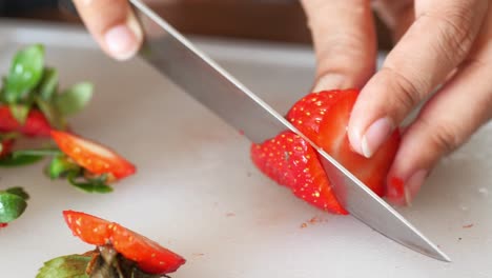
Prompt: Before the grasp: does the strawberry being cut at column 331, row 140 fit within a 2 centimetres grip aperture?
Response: no

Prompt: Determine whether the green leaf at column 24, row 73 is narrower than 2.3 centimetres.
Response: yes

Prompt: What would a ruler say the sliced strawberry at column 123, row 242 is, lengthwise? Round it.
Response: about 4 centimetres

